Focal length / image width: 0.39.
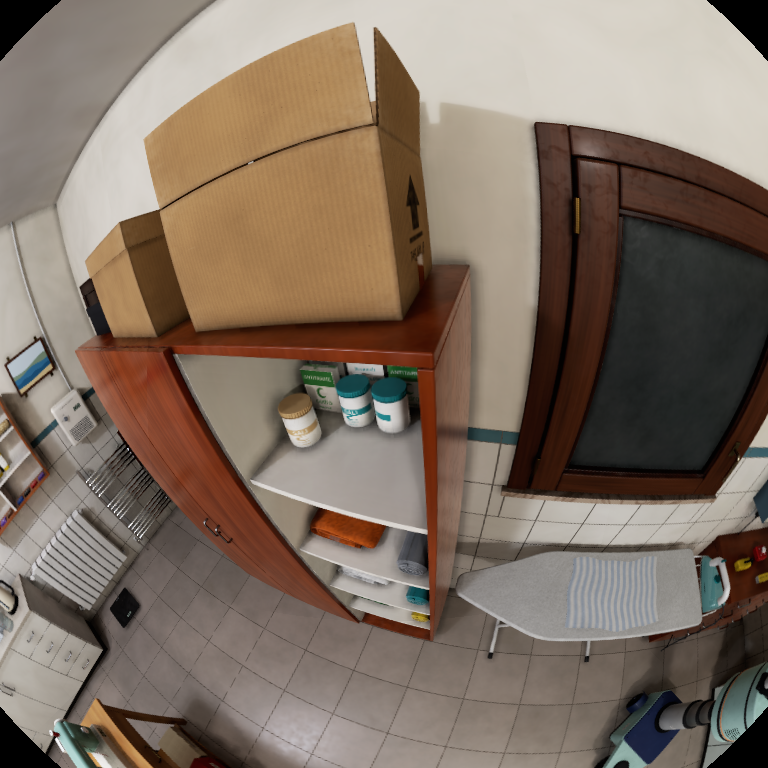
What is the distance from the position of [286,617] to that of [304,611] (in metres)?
0.137

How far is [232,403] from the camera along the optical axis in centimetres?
58.2

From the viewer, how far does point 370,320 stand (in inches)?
14.34

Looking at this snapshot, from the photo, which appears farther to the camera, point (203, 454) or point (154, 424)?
point (154, 424)

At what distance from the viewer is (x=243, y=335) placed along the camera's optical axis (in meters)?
0.398

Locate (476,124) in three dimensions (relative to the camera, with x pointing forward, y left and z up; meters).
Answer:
(0.406, -0.176, 0.493)

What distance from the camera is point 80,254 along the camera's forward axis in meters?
1.098

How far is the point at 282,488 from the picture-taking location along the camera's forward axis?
60.8cm

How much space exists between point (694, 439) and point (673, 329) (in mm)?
404

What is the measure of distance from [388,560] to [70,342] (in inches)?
99.70

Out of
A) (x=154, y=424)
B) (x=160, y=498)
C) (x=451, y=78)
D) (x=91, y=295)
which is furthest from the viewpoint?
(x=160, y=498)

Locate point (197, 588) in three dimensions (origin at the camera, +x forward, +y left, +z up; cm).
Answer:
(165.5, 145.1, -159.1)

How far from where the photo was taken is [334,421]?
78.2cm

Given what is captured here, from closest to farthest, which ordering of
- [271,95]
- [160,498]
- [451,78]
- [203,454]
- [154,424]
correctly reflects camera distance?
[271,95] → [451,78] → [203,454] → [154,424] → [160,498]

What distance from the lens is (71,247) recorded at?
1.108 metres

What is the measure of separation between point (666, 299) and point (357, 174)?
660mm

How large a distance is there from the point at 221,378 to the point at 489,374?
609mm

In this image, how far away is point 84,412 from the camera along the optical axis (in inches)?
56.43

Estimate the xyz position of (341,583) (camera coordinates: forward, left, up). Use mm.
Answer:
(1031, 172, -807)

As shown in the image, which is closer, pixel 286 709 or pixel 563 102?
pixel 563 102

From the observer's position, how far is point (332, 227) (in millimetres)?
307

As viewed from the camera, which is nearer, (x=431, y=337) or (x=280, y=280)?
(x=431, y=337)

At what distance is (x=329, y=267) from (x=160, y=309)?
434mm
